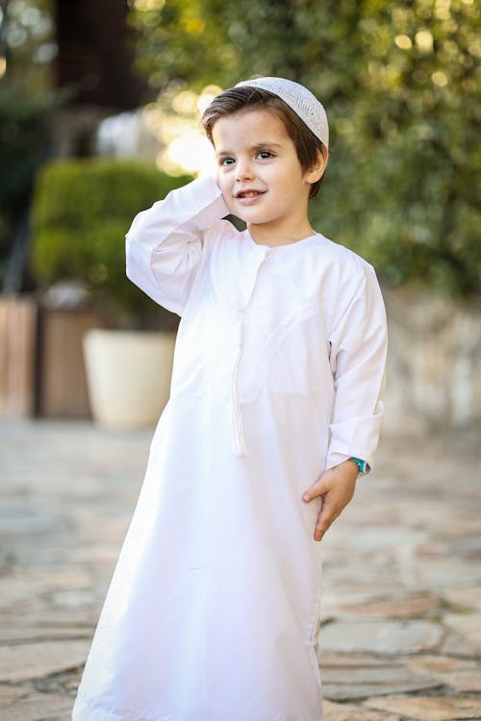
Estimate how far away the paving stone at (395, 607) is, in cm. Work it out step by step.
Endpoints: (341, 612), (439, 599)
Real span: about 28.4 cm
Span in pixels = sqrt((439 - 341)^2 + (612 - 599)^2) = 99 px
Focal length: about 1000 px
Distance from the camera = focal length * real span / span in pixels = 1000 * 28.4 / 99 = 286.9 cm
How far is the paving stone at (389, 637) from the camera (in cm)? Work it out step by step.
Endpoints: (319, 637), (443, 637)
Real span: about 32.3 cm
Span in pixels = 443 - 319 = 124 px
Distance from the camera = focal length * real span / span in pixels = 1000 * 32.3 / 124 = 260.5 cm
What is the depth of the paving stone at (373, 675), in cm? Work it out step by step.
Endpoints: (321, 681), (440, 682)
Real span: about 27.3 cm
Span in pixels = sqrt((440 - 321)^2 + (682 - 681)^2) = 119 px
Distance from the camera = focal length * real span / span in pixels = 1000 * 27.3 / 119 = 229.4 cm
